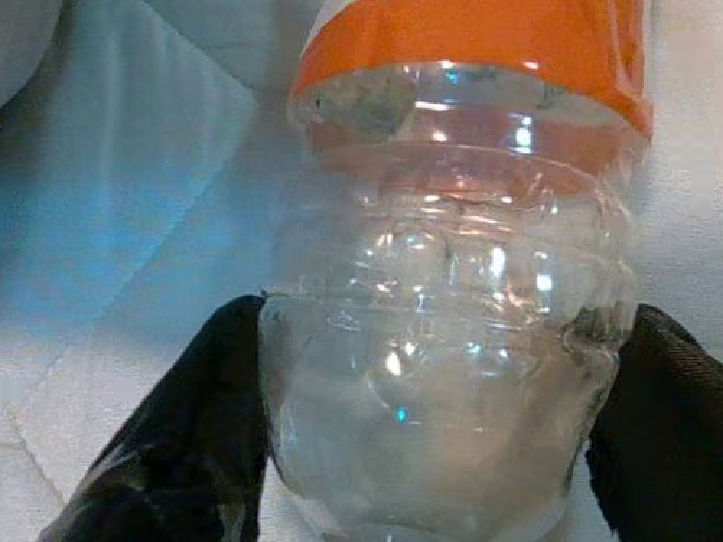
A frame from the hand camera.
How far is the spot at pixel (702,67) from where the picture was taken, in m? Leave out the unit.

0.105

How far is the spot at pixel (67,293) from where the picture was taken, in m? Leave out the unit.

0.127

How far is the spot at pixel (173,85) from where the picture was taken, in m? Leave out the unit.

0.131

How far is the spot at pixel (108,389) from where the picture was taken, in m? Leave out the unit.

0.122

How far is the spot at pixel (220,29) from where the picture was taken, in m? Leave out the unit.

0.131

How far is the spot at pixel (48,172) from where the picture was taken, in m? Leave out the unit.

0.131

